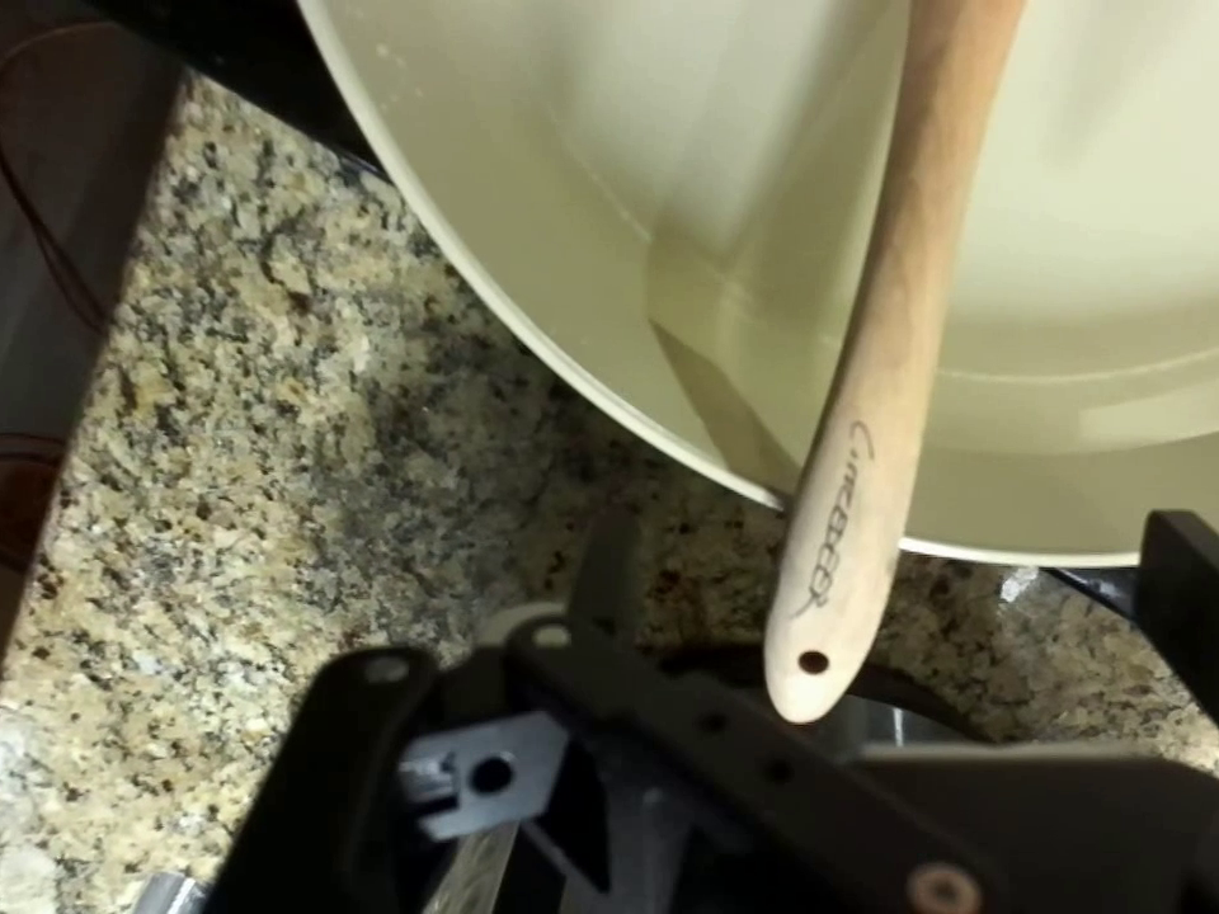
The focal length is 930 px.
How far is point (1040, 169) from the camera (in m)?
0.204
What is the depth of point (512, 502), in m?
0.341
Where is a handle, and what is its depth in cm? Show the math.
Location: (841, 550)
Opposite edges: (843, 346), (935, 367)
Apparent size = sqrt((935 - 843)^2 + (367 - 346)^2) = 94 px
Real size: about 1.7 cm
Depth = focal length * real size / apparent size = 930 * 1.7 / 94 = 16.8 cm
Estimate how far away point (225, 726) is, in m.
0.405
